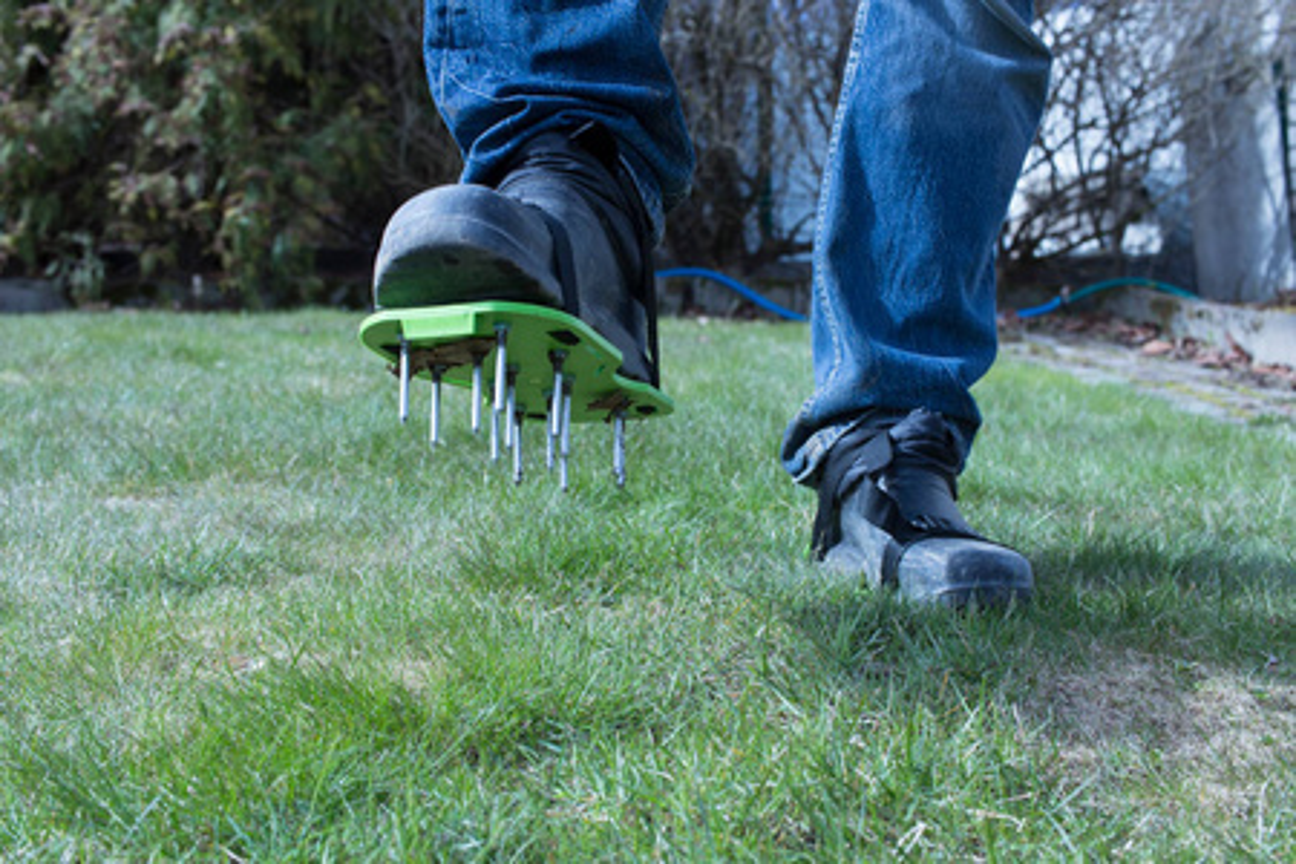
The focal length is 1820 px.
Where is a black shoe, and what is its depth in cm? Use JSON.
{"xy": [534, 243], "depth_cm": 102.9}
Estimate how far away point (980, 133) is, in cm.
117.4
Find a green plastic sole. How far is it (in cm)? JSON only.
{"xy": [522, 355], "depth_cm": 104.1}
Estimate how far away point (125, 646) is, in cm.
105.9
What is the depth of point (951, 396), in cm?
118.8
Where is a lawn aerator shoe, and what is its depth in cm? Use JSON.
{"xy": [528, 298], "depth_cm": 100.8}
